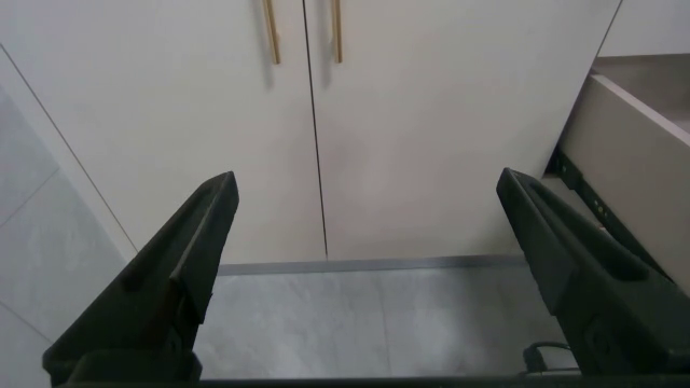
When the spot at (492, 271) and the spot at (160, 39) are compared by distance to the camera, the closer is the spot at (160, 39).
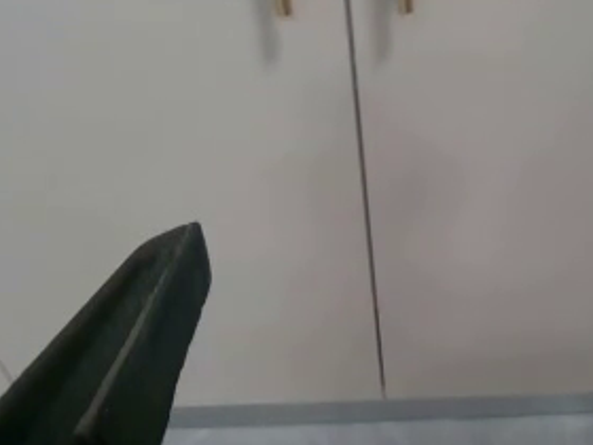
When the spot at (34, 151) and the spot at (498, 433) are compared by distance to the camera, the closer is the spot at (34, 151).
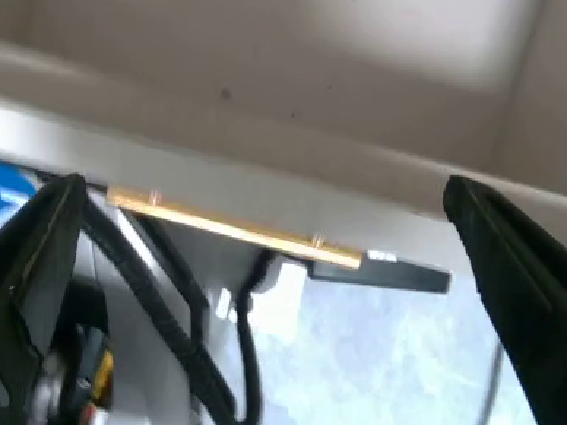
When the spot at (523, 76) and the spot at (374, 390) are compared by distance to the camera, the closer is the spot at (523, 76).
